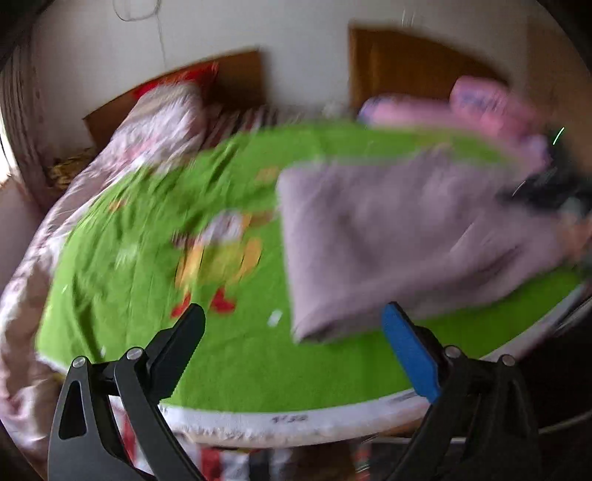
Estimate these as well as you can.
Q: Please tell me the depth of the surface at [175, 286] as seen from the camera. Tell me briefly.
A: I'd estimate 8.8 inches.
Q: the depth at the surface at [208, 107]? Tell me briefly.
A: Close to 45.7 inches.
Q: need distance the surface at [284, 273] to the surface at [208, 107]
Tell me briefly.
A: Roughly 54.3 inches.
Q: If I'm looking through this camera, how far away is the surface at [396, 64]? Tell me briefly.
A: Around 42.1 inches.
Q: Estimate, in the real 3D scene, the distance from the surface at [396, 64] to the surface at [219, 209]. Tell me briefly.
A: Best guess: 63.1 inches.
